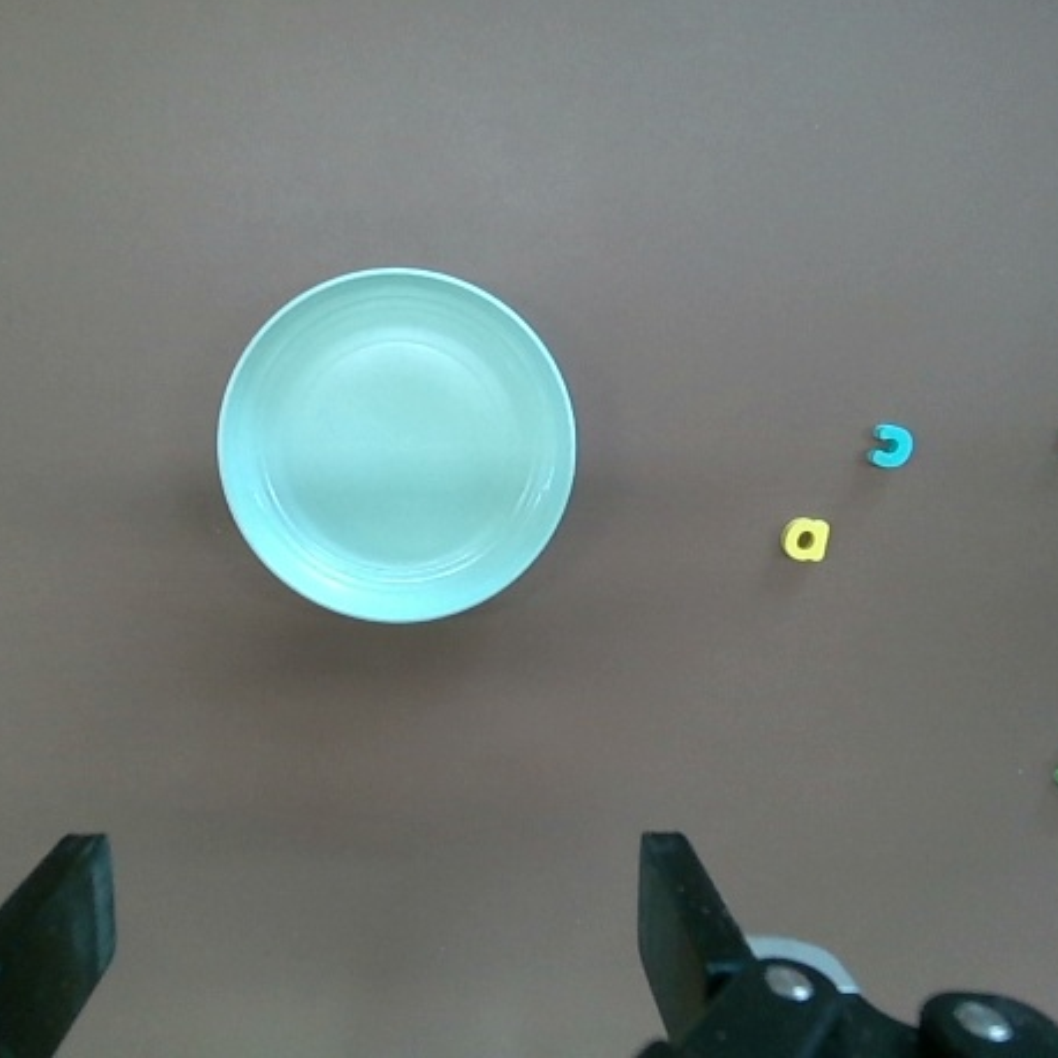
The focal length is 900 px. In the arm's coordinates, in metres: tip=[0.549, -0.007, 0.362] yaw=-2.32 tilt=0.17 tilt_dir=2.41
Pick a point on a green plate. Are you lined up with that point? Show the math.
Green plate: at (398, 428)
Going straight down, the gripper lands at: (414, 462)
Gap right in the image ≈ -0.008 m
Gap up in the image ≈ 0.019 m
Image right, in the arm's axes = (cos(yaw), sin(yaw)) = (cos(-2.32), sin(-2.32)) = (-0.681, -0.732)
Image up, in the arm's axes = (-sin(yaw), cos(yaw)) = (0.732, -0.681)
Move = gap right × image right + gap up × image up = -0.008 × (-0.681, -0.732) + 0.019 × (0.732, -0.681) = (0.019, -0.007) m
Goal = tip + move = (0.549, -0.007) + (0.019, -0.007) = (0.568, -0.014) m
Distance to move = √(0.019² + (-0.007)²) = 0.02025 m
Lined up (within 0.02 m)? 0.02025 ≥ 0.02, so no
